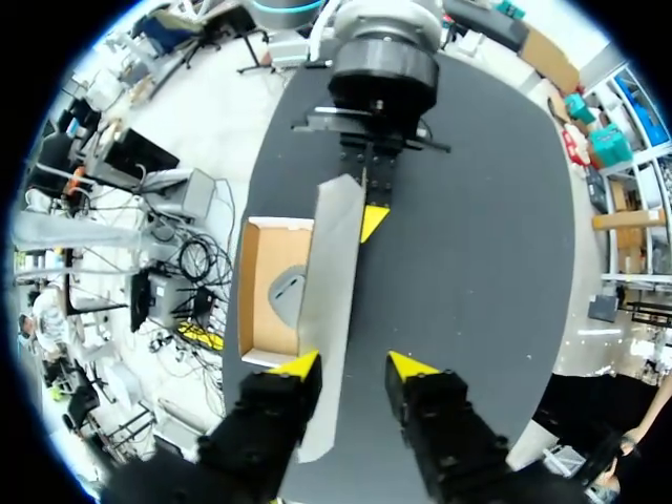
How far does pixel [456, 253] lie from the point of view of this shot?
A. 20.8 in B. 35.3 in C. 12.2 in D. 7.2 in
C.
Estimate the camera's range to pixel [454, 271].
A. 12.2 in B. 1.3 in C. 2.8 in D. 5.8 in
A.
With pixel [277, 142] as zero, what's the depth of pixel [261, 127]?
A. 55.7 in B. 104.8 in C. 29.6 in
C.
